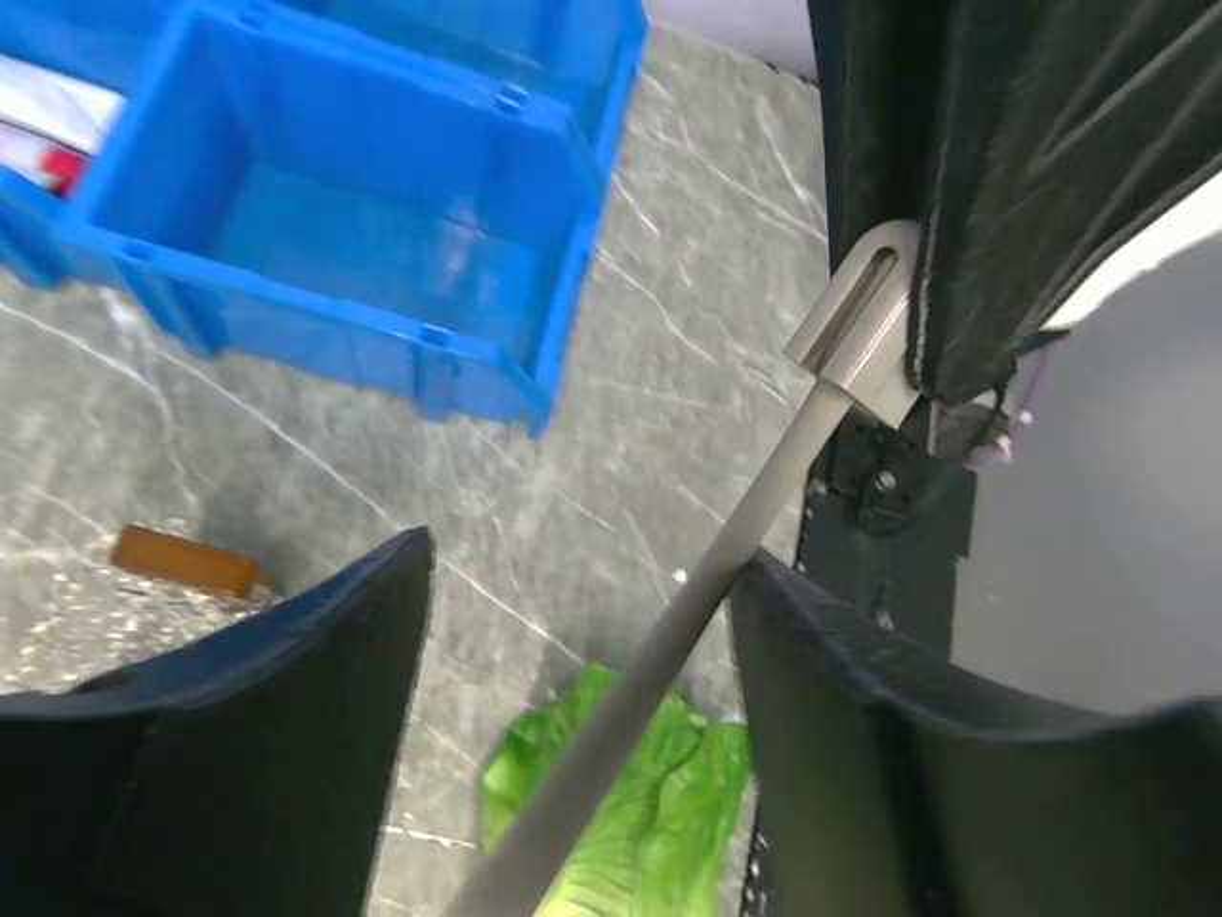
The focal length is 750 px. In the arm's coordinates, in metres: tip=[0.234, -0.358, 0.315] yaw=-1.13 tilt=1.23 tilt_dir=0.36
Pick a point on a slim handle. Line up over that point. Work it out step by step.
Slim handle: at (726, 574)
Spot straight below the gripper: (488, 667)
Offset right in the image ~ 0.020 m
Offset up in the image ~ -0.008 m, ignoring height (the point only appears above the landing spot because of the viewpoint)
Image right, in the arm's axes = (cos(yaw), sin(yaw)) = (cos(-1.13), sin(-1.13)) = (0.427, -0.904)
Image up, in the arm's axes = (-sin(yaw), cos(yaw)) = (0.904, 0.427)
Move = offset right * image right + offset up * image up = 0.020 * (0.427, -0.904) + (-0.008) * (0.904, 0.427) = (0.001, -0.021) m
New position = tip + move = (0.234, -0.358) + (0.001, -0.021) = (0.235, -0.379) m
Distance to move = sqrt(0.001**2 + (-0.021)**2) = 0.021 m
Lined up before the move (within 0.02 m)? 0.021 >= 0.02, so no
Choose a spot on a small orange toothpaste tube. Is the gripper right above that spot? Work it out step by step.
Small orange toothpaste tube: at (182, 560)
Spot straight below the gripper: (488, 667)
Offset right in the image ~ -0.142 m
Offset up in the image ~ 0.035 m
Image right, in the arm's axes = (cos(yaw), sin(yaw)) = (cos(-1.13), sin(-1.13)) = (0.427, -0.904)
Image up, in the arm's axes = (-sin(yaw), cos(yaw)) = (0.904, 0.427)
Move = offset right * image right + offset up * image up = -0.142 * (0.427, -0.904) + 0.035 * (0.904, 0.427) = (-0.029, 0.143) m
New position = tip + move = (0.234, -0.358) + (-0.029, 0.143) = (0.205, -0.215) m
Distance to move = sqrt((-0.029)**2 + 0.143**2) = 0.146 m
Lined up (within 0.02 m)? 0.146 >= 0.02, so no
